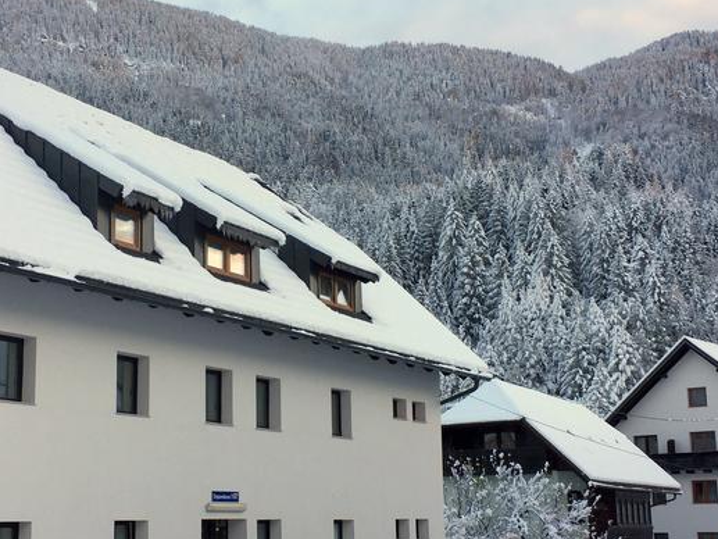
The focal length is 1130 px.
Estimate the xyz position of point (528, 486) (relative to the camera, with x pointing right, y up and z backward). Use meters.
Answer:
(5.85, -7.54, -39.30)

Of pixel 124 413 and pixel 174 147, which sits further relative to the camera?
pixel 174 147

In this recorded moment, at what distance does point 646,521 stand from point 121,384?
40.6 m

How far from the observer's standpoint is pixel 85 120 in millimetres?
27885

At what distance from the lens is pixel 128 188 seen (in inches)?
802

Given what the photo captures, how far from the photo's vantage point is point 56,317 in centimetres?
1944

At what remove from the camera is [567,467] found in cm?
4770

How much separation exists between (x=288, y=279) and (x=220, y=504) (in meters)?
6.49

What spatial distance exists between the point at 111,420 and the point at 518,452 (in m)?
30.4

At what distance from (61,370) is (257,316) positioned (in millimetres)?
4619

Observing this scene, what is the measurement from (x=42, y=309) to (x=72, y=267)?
1352 millimetres

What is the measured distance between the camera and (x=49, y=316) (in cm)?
1927

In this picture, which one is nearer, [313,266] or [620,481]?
[313,266]

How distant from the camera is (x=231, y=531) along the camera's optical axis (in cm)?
2383

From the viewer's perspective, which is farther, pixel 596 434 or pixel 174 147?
pixel 596 434

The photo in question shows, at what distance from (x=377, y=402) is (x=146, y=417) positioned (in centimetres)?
956

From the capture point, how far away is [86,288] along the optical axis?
61.5 feet

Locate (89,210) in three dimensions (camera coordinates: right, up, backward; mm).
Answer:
(-5069, 1110, -21043)

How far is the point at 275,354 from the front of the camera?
1007 inches

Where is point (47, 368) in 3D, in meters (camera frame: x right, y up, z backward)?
(-5.35, -1.70, -19.08)

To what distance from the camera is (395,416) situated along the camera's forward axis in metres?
30.5

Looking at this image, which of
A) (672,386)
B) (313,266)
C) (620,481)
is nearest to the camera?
(313,266)

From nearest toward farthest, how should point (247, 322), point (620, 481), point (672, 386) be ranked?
point (247, 322) → point (620, 481) → point (672, 386)
